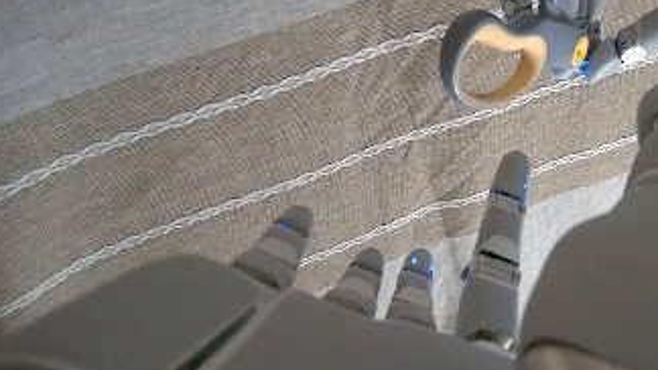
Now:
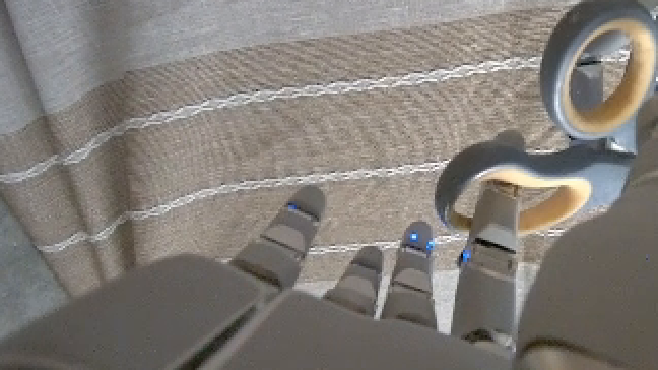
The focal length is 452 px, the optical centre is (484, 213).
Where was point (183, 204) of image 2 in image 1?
[56, 283]
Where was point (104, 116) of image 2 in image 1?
out of view
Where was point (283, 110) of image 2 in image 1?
[151, 150]
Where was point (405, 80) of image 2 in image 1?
[281, 86]
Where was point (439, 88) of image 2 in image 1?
[320, 87]
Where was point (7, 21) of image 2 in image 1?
out of view
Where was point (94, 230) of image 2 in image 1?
out of view
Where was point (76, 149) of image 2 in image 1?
out of view
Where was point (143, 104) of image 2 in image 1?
out of view
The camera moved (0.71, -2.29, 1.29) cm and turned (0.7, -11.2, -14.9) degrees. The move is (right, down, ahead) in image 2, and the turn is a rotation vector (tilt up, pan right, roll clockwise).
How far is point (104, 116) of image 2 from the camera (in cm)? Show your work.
In image 1: out of view, so can't triangulate
Depth ≈ 55.1 cm
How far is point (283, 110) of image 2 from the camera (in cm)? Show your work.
In image 1: (151, 150)
Lens distortion: small, but non-square pixels can throw off triangulation
Depth ≈ 54.7 cm
